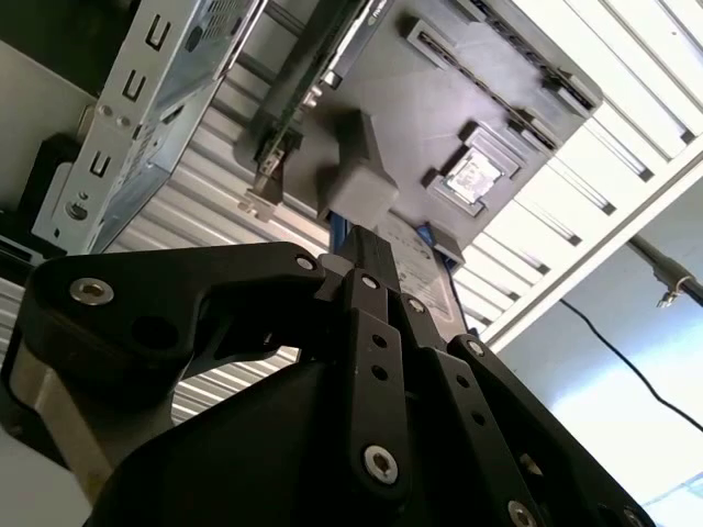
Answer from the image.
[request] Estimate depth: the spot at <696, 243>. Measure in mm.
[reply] 1342 mm or so.
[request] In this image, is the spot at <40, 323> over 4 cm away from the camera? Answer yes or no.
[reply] Yes.
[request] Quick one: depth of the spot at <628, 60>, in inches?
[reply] Roughly 12.7 in from the viewpoint.
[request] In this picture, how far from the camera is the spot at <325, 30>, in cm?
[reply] I'd estimate 29.5 cm.
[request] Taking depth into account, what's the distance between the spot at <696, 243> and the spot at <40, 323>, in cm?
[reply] Looks like 170.6 cm.
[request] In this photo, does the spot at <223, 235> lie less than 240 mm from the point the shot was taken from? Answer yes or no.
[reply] No.
